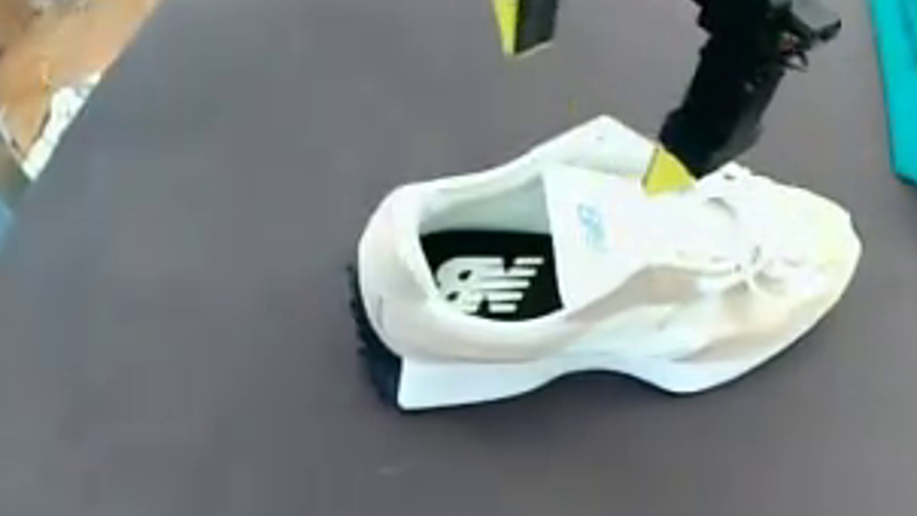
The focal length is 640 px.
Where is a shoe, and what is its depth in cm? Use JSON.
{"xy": [608, 268], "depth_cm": 28.7}
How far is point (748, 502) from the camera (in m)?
0.340
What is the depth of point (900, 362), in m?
0.384
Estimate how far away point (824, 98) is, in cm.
46.5
